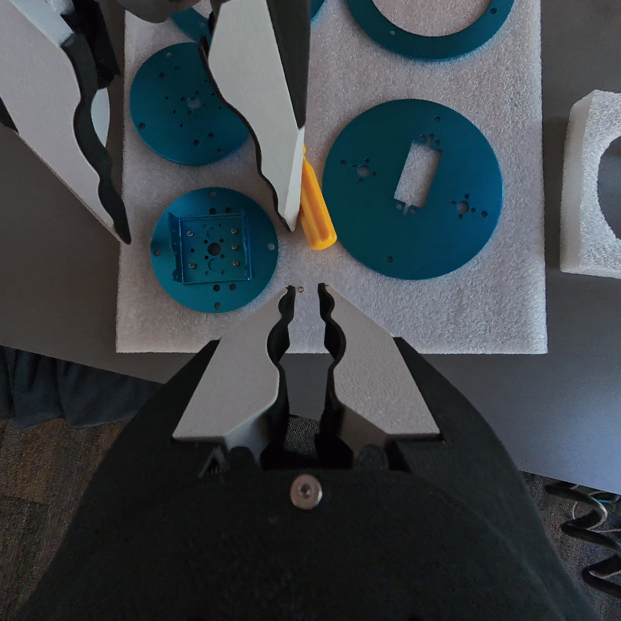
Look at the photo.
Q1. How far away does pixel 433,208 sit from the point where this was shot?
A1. Around 6.8 in

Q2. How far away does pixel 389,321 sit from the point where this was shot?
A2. Around 6.8 in

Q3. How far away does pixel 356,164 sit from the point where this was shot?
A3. Around 6.8 in

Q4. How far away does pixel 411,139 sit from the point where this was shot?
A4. Around 6.8 in

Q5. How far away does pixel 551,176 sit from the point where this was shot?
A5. Around 7.1 in

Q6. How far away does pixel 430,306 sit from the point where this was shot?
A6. Around 6.8 in

